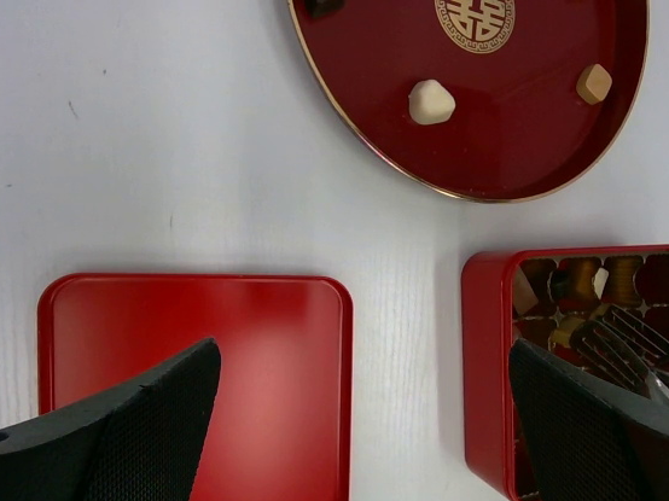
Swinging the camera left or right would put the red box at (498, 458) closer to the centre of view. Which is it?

Right

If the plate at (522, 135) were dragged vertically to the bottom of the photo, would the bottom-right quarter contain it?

Yes

